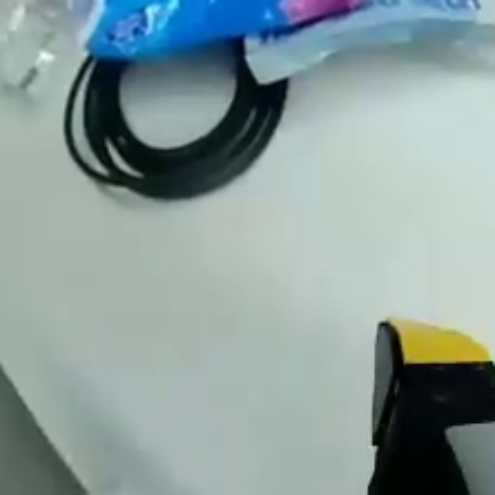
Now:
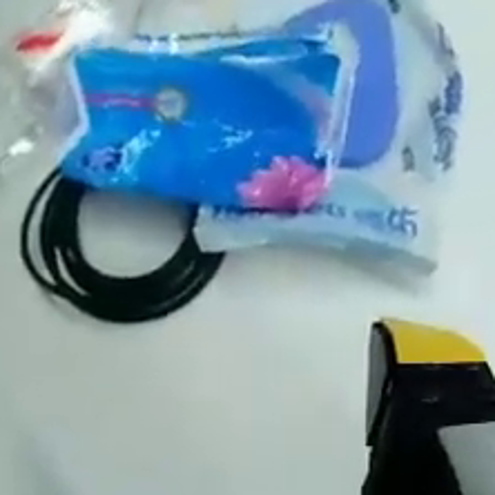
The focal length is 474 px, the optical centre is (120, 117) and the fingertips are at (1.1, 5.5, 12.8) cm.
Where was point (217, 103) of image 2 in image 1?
out of view
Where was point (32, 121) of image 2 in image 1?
[48, 31]
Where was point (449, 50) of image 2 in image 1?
out of view
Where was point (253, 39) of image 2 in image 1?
out of view
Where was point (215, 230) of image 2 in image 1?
[268, 56]
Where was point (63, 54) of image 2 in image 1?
out of view
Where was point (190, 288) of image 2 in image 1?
[259, 135]
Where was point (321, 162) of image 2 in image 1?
out of view
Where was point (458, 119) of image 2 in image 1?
out of view
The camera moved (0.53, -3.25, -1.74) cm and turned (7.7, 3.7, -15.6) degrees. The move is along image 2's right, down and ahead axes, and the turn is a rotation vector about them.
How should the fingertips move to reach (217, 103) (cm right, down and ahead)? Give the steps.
In image 1: out of view, so can't triangulate
Depth by eye: about 21.9 cm
Right of the camera = (x - centre x) * depth / focal length = (217 - 120) * 21.9 / 474 = 4.5 cm
Down from the camera = (y - centre y) * depth / focal length = (103 - 117) * 21.9 / 474 = -0.6 cm
Offset = (right, down, depth) - fingertips = (4.5, -0.6, 21.9) - (1.1, 5.5, 12.8) = (3.4, -6.1, 9.1) cm
Between the fingers? no
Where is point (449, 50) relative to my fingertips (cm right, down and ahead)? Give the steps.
In image 1: out of view, so can't triangulate
Depth by eye: about 19.7 cm
Right of the camera: about 16.7 cm
Down from the camera: about -3.4 cm
Offset = (right, down, depth) - fingertips = (16.7, -3.4, 19.7) - (1.1, 5.5, 12.8) = (15.6, -8.9, 6.9) cm
Between the fingers? no
